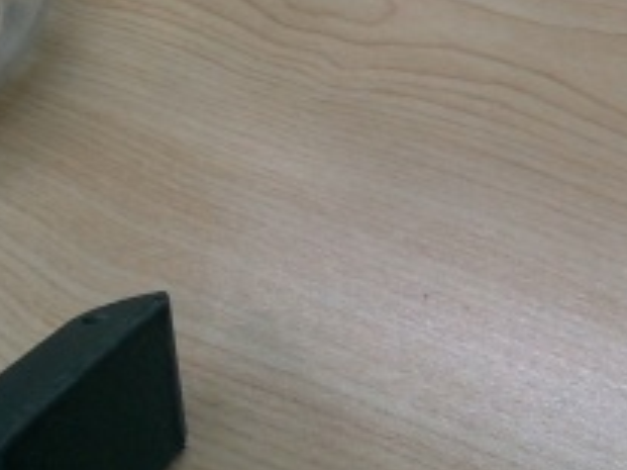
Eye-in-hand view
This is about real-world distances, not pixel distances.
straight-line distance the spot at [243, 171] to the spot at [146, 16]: 1.8 inches
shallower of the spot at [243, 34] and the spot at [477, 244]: the spot at [477, 244]
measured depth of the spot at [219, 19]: 5.7 inches
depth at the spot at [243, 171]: 4.9 inches
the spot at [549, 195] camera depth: 4.4 inches
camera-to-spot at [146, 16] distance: 5.8 inches
